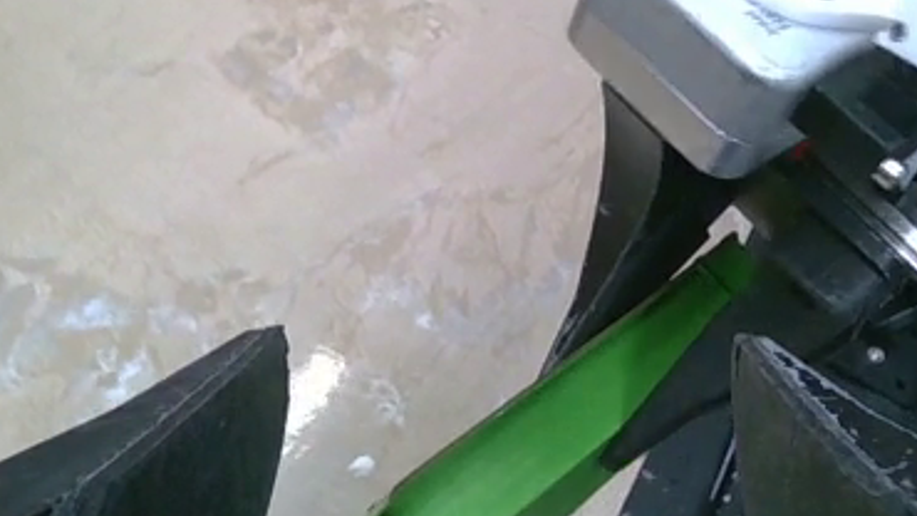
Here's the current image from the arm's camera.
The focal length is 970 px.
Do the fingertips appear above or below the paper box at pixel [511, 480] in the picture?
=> above
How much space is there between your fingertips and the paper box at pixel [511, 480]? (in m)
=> 0.116
